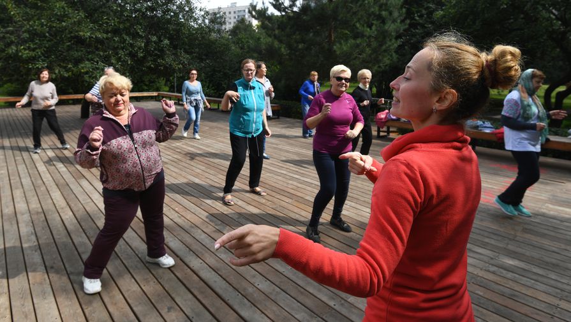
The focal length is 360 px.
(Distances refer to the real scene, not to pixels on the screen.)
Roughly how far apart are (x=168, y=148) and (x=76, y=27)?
4725 mm

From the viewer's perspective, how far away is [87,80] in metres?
10.0

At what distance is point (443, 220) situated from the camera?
109 cm

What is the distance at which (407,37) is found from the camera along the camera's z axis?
17.7 meters

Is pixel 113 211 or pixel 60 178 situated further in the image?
pixel 60 178

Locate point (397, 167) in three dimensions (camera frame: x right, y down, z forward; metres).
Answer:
(0.32, 0.02, 1.02)

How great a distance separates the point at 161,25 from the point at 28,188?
8396 mm

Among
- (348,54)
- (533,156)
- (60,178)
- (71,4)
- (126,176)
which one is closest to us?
(126,176)

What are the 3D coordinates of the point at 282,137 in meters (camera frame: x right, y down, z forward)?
(-0.09, -0.67, 10.23)

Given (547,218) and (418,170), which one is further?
(547,218)

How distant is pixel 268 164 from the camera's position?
7.24 meters

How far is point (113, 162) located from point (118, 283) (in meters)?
1.08

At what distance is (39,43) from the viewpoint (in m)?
9.71

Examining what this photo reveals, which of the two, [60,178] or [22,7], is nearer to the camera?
[60,178]

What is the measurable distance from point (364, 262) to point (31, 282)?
3.26 metres

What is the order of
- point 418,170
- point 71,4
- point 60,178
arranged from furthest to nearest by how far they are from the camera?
point 71,4, point 60,178, point 418,170

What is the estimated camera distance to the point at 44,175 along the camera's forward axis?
6238 mm

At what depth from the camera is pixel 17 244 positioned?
12.3 feet

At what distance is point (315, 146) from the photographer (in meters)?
3.89

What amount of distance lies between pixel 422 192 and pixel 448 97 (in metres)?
0.31

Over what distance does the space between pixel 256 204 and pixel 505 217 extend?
3.26 m

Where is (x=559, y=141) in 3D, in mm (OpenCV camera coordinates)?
(5389, -377, 7129)

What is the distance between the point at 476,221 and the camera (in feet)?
14.8
